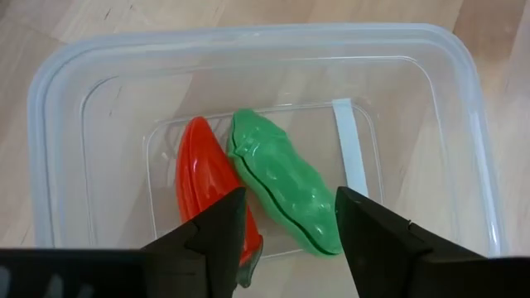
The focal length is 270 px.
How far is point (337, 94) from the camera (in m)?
0.162
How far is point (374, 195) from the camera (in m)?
0.162
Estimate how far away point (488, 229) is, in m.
0.175
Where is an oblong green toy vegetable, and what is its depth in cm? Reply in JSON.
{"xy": [284, 180], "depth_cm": 12.2}
